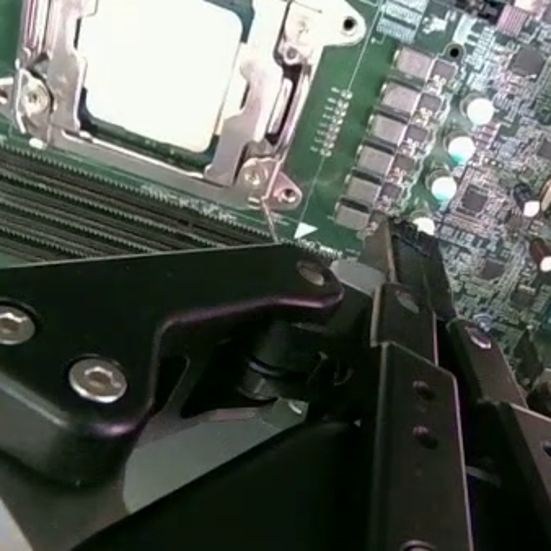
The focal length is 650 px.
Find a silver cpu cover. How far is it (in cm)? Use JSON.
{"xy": [163, 69], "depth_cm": 18.6}
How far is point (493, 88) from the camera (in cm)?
19.5
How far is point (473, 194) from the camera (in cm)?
21.1
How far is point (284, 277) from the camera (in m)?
0.111
